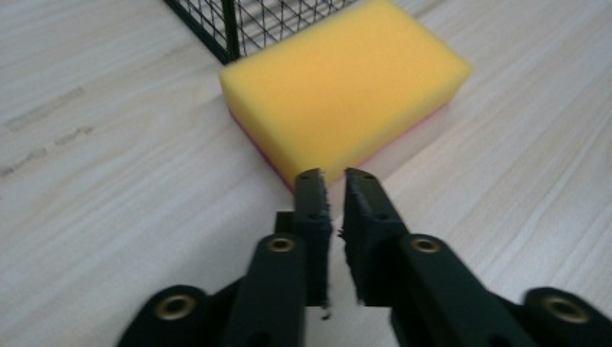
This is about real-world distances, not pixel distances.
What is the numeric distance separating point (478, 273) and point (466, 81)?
0.382 ft

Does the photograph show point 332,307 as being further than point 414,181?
No

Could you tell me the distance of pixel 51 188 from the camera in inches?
5.80

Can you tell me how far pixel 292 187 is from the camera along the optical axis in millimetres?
148

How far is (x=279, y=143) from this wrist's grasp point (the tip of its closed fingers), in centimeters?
3.6

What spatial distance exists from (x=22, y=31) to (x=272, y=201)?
7.34 inches

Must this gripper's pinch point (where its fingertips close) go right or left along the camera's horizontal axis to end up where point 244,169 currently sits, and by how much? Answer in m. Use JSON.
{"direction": "left", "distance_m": 0.040}

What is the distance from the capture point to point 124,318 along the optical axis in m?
0.126

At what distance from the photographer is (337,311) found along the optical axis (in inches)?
5.23

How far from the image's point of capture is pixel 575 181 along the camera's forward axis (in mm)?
168

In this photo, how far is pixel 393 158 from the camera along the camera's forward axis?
0.547 feet

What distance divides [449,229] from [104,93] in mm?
196

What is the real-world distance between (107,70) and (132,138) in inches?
2.01

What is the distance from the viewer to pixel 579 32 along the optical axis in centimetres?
22.1

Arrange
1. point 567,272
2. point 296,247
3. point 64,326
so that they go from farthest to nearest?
point 567,272
point 64,326
point 296,247

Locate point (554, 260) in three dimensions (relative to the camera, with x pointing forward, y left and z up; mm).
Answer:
(148, -119, -42)

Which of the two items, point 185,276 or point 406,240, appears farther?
point 185,276

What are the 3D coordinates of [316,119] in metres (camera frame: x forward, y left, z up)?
(0.139, -0.005, 0.024)

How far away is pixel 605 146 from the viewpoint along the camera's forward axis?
17.9cm

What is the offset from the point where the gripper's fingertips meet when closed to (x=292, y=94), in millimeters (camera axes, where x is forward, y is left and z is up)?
(30, 16, 44)

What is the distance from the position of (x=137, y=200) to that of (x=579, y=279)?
0.690ft

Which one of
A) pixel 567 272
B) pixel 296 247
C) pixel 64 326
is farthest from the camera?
pixel 567 272

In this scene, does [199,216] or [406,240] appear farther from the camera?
[199,216]

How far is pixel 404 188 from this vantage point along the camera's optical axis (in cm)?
15.9

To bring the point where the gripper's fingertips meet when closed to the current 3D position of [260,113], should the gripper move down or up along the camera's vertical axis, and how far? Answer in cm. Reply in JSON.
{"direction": "up", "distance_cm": 3.4}

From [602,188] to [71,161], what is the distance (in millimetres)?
276

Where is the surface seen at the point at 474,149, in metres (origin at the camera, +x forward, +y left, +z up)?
(0.172, -0.093, 0.013)
